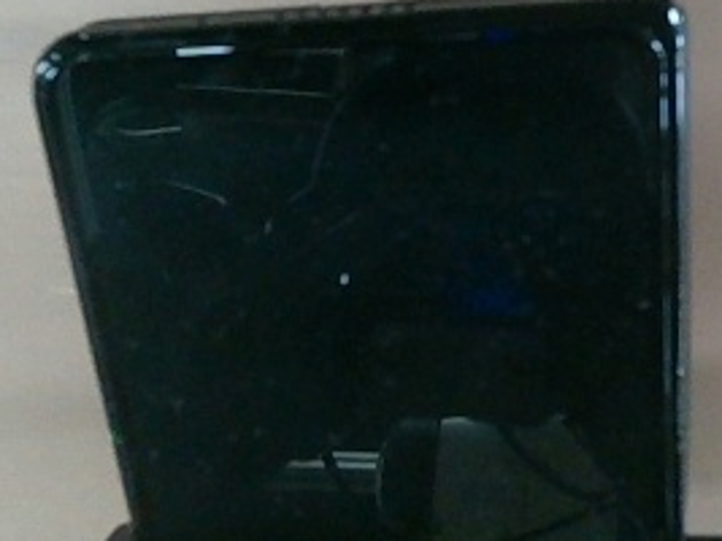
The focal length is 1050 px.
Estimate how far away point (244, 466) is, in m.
0.128
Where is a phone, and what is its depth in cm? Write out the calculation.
Position in the image: (352, 225)
Edges: (106, 408), (682, 408)
Apparent span = 682 - 106 = 576 px
True span ≈ 6.9 cm
Depth = focal length × true span / apparent span = 1050 × 6.9 / 576 = 12.6 cm
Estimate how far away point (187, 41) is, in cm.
11.1
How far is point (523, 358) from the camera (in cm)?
12.2
